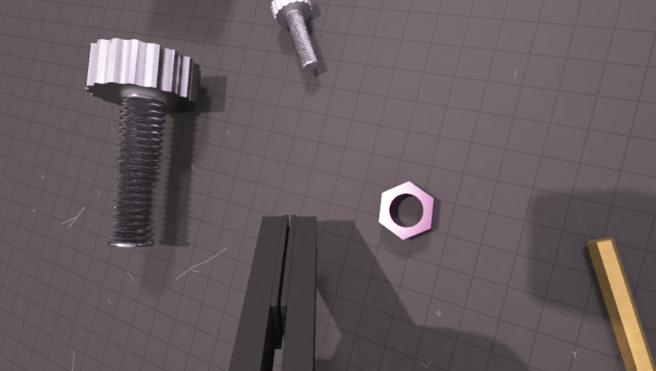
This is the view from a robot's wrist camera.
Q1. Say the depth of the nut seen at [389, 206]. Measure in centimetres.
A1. Approximately 12.1cm.

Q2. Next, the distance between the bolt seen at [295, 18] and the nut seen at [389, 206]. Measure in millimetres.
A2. Somewhere around 75mm.

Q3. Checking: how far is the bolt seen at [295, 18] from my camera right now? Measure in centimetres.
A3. The depth is 13.6cm.

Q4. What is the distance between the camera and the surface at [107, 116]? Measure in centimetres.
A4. I'd estimate 17.4cm.

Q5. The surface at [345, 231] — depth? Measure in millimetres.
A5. Close to 133mm.

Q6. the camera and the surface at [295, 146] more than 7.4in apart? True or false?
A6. false

